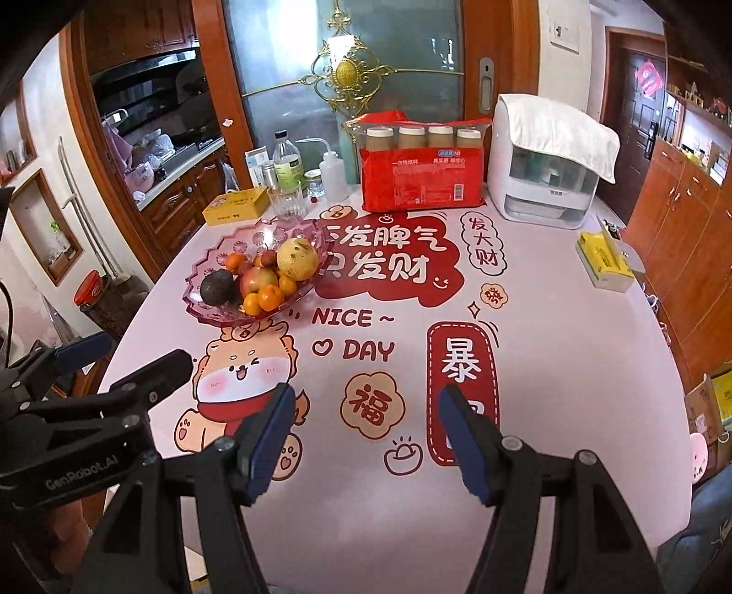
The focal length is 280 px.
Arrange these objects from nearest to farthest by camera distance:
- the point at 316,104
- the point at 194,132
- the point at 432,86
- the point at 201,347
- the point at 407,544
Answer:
the point at 407,544 → the point at 201,347 → the point at 432,86 → the point at 316,104 → the point at 194,132

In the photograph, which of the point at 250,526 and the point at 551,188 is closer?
the point at 250,526

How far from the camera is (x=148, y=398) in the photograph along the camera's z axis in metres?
0.090

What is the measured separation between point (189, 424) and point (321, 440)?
0.681ft

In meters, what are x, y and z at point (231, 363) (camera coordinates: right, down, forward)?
(-0.210, 0.075, 0.394)

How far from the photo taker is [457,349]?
0.378 m

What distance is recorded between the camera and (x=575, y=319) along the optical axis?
1.268 feet

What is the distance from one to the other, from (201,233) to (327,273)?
18.12 inches

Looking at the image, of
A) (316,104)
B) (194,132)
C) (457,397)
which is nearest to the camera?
(457,397)

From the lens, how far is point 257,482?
6.9 centimetres

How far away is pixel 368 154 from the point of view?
0.512 metres

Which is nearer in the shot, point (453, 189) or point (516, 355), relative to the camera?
point (516, 355)

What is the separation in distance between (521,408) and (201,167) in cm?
200.0

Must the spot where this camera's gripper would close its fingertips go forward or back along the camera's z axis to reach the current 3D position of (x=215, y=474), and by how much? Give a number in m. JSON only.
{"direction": "back", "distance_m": 0.067}

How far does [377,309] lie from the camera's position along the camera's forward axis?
0.437 m

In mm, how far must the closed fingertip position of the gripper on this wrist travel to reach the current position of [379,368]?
245

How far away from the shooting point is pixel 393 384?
355 mm

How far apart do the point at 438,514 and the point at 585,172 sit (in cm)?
69.8

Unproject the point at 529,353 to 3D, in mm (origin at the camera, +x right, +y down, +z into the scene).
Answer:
(238, 57, 360)

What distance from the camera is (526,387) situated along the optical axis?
32.8 cm

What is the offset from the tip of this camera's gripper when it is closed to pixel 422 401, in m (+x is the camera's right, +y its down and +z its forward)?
(0.069, 0.073, 0.207)

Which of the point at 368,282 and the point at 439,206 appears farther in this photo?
the point at 439,206

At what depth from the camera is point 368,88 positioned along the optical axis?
0.537 m

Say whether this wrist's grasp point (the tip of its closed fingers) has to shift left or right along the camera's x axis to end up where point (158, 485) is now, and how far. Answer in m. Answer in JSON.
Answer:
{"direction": "left", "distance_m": 0.062}

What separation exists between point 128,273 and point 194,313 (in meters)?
1.345

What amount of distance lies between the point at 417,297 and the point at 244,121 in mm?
699

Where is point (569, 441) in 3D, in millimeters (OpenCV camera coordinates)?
(266, 167, 269)
